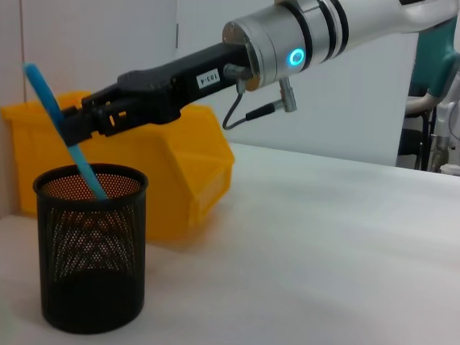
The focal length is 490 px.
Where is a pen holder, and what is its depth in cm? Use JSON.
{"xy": [90, 257], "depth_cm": 34.3}
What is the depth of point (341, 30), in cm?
36.1
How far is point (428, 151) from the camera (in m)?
2.292
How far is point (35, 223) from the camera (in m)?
0.529
